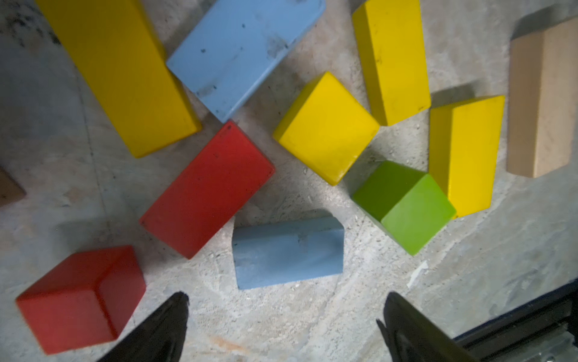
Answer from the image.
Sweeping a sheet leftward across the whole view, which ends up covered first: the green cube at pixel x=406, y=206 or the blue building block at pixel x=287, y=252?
the green cube
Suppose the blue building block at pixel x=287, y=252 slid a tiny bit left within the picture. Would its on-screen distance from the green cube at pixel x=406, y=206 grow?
yes
